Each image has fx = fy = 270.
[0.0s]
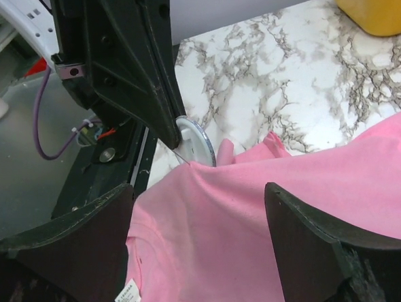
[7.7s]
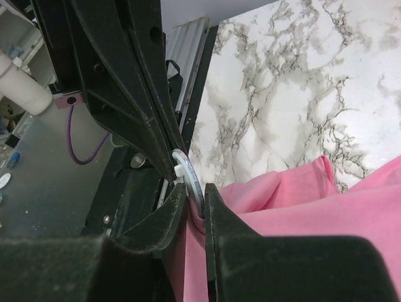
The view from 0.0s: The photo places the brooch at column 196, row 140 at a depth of 15 cm.
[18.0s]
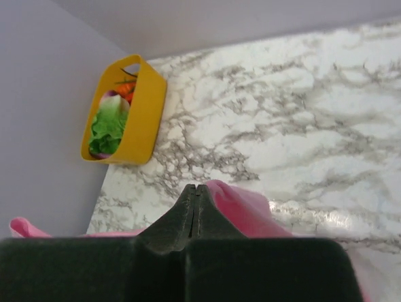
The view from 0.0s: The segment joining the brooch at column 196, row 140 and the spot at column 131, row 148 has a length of 32 cm.
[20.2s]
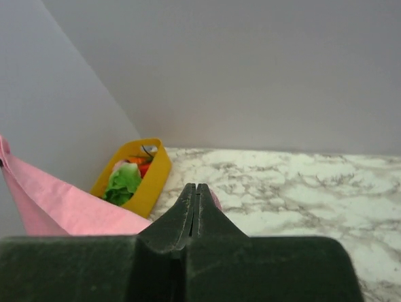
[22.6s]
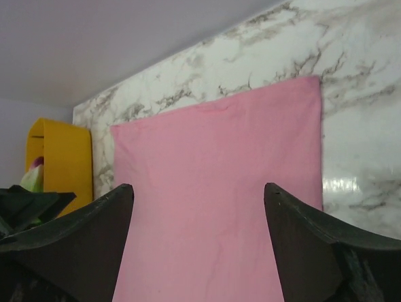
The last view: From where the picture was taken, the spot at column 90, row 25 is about 39 cm away.
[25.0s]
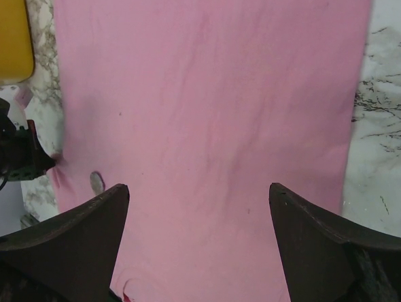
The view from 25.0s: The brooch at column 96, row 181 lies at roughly 44 cm from the camera.
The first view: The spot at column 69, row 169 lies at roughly 47 cm from the camera.
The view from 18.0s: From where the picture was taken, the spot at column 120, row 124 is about 68 cm away.
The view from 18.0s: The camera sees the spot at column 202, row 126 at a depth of 67 cm.
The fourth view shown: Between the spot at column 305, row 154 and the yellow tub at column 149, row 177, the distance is 51 cm.
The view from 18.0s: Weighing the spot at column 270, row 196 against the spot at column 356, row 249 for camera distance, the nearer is the spot at column 356, row 249.
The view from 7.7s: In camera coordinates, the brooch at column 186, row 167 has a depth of 14 cm.
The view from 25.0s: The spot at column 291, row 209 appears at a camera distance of 11 cm.
